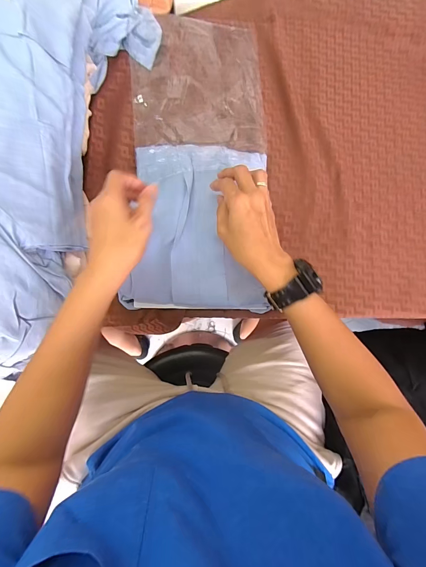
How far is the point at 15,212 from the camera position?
0.340m

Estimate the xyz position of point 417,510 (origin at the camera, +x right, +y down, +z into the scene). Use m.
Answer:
(0.147, 0.163, 0.210)

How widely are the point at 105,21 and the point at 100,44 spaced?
0.108 ft

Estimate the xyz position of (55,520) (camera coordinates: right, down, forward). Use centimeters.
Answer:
(-11.9, 17.9, 22.1)

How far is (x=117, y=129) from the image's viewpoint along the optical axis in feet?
1.619

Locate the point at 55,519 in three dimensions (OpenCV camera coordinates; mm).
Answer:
(-119, 179, 223)

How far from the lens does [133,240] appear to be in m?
0.317

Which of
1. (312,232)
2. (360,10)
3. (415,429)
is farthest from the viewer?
(360,10)

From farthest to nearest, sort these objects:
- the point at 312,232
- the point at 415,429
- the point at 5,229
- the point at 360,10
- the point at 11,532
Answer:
the point at 360,10 → the point at 312,232 → the point at 5,229 → the point at 415,429 → the point at 11,532

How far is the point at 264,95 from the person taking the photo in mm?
517

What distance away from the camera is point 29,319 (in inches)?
15.07

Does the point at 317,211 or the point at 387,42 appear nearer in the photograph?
the point at 317,211

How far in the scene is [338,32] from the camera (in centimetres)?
54.6

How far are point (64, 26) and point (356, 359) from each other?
525 millimetres

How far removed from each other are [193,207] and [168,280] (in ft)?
0.378

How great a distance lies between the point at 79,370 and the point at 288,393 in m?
0.343

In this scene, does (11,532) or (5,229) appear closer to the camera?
(11,532)

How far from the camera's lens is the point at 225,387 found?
1.670ft

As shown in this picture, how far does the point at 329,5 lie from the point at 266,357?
0.659 m

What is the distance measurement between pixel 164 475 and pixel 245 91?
1.916ft

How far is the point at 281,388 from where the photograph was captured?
50.4cm

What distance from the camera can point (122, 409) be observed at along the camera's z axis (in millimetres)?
493

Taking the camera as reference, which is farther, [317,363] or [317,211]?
[317,211]
